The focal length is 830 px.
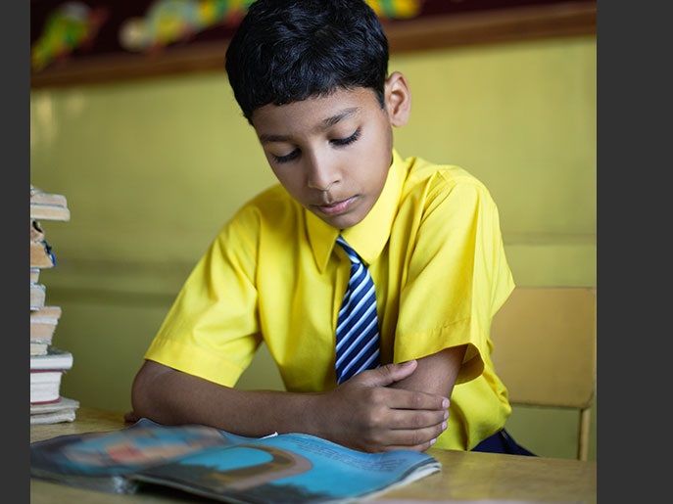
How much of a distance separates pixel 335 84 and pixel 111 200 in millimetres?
1629

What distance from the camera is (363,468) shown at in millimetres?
849

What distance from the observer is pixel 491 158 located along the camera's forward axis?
2.02 metres

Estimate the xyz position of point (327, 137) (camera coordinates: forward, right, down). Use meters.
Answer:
(1.12, -0.01, -0.15)

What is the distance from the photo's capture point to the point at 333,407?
101 cm

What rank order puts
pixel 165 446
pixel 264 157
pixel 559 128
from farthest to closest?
pixel 264 157
pixel 559 128
pixel 165 446

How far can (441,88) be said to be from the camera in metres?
2.07

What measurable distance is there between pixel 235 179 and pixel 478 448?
1292mm

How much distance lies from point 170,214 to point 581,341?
1380 mm

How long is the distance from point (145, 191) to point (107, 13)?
0.56m

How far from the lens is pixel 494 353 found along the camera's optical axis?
161 cm

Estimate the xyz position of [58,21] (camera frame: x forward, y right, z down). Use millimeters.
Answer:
(2632, -894, -743)

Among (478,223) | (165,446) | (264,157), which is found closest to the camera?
(165,446)

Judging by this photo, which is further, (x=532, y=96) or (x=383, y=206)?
(x=532, y=96)

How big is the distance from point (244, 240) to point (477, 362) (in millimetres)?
469

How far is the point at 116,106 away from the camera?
2.57 meters

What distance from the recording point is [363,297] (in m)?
1.23

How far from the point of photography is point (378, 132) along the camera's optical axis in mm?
1193

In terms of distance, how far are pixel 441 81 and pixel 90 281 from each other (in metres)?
1.29

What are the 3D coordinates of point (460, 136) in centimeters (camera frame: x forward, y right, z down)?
(205, 31, -29)

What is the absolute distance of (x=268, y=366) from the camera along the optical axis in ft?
7.67

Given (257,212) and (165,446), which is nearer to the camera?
(165,446)
